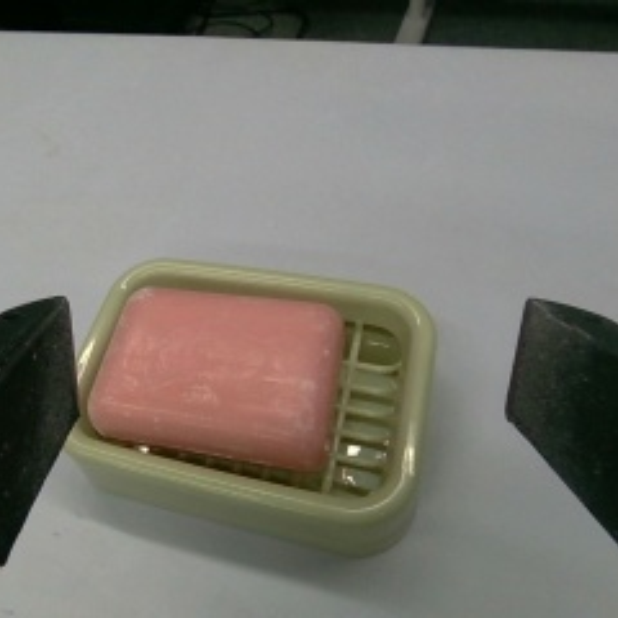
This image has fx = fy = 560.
### Does the pink soap bar have a width larger than 73 mm?
No

### How long would the pink soap bar be if I held it up to a ruler?
75 mm

